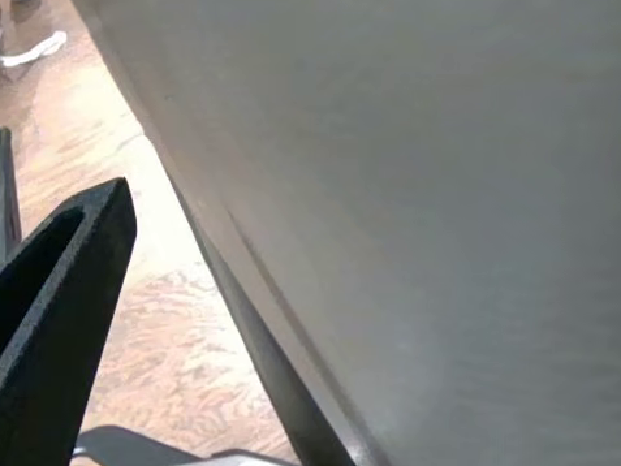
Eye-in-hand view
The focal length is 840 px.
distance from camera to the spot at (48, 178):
134 cm
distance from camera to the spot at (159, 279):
113 cm
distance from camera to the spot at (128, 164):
129 cm
